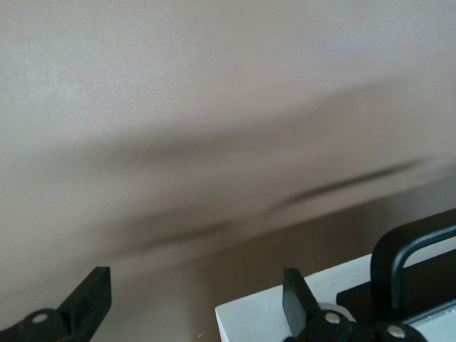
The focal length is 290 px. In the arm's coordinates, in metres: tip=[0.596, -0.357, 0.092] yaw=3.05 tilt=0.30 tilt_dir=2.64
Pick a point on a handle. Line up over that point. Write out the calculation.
Handle: pixel (403, 255)
Going straight down, the gripper lands at: (173, 212)
Offset right in the image ≈ 0.092 m
Offset up in the image ≈ 0.019 m (as if seen from straight overhead; perspective puts the point's pixel below the landing spot)
Image right, in the arm's axes = (cos(yaw), sin(yaw)) = (cos(3.05), sin(3.05)) = (-0.996, 0.091)
Image up, in the arm's axes = (-sin(yaw), cos(yaw)) = (-0.091, -0.996)
Move = offset right × image right + offset up × image up = 0.092 × (-0.996, 0.091) + 0.019 × (-0.091, -0.996) = (-0.093, -0.011) m
Goal = tip + move = (0.596, -0.357) + (-0.093, -0.011) = (0.503, -0.368) m
Distance to move = √((-0.093)² + (-0.011)²) = 0.094 m
Lined up before moving (within 0.02 m)? 0.094 ≥ 0.02, so no
